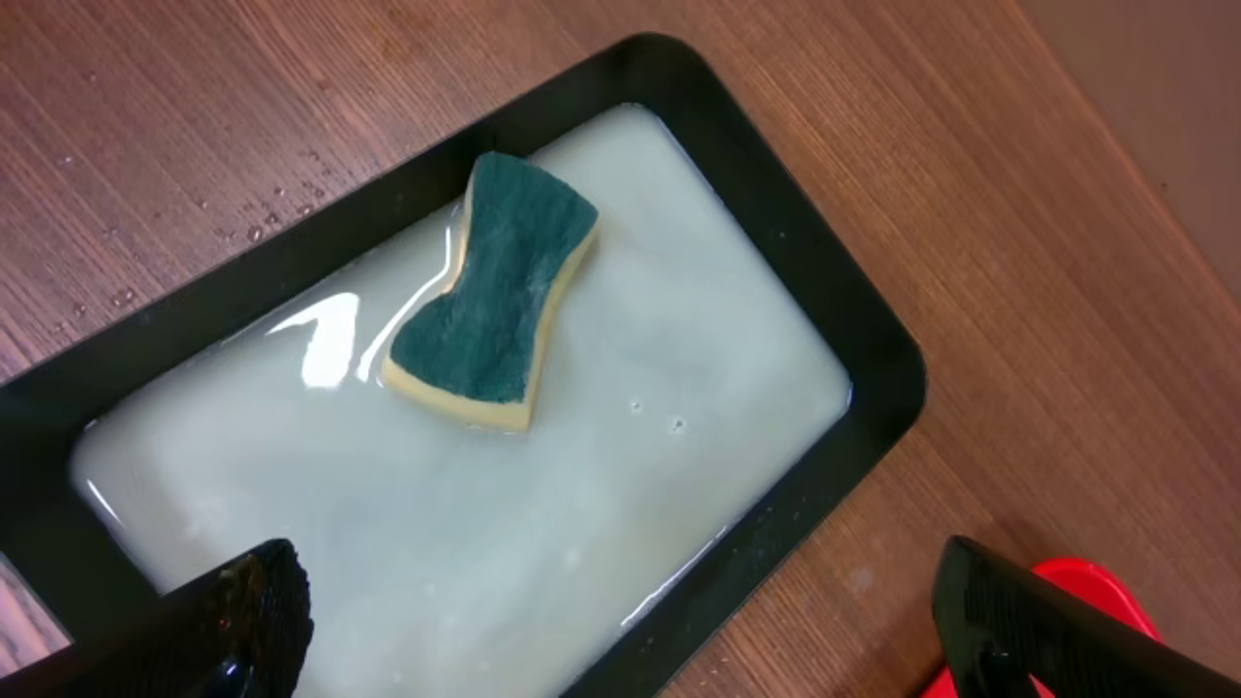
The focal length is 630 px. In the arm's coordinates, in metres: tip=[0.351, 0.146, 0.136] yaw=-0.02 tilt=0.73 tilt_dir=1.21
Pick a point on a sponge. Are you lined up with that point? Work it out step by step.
Sponge: at (462, 361)
Spot straight below the gripper: (504, 524)
Gap right in the picture ~ -0.020 m
Gap up in the picture ~ 0.054 m
Picture right, in the arm's axes = (cos(yaw), sin(yaw)) = (cos(-0.02), sin(-0.02)) = (1.000, -0.020)
Picture up, in the arm's axes = (-sin(yaw), cos(yaw)) = (0.020, 1.000)
Move = gap right * picture right + gap up * picture up = -0.020 * (1.000, -0.020) + 0.054 * (0.020, 1.000) = (-0.019, 0.054) m
Target = tip + move = (0.351, 0.146) + (-0.019, 0.054) = (0.332, 0.200) m
Distance to move = sqrt((-0.019)**2 + 0.054**2) = 0.057 m
Lined up (within 0.02 m)? 0.057 >= 0.02, so no
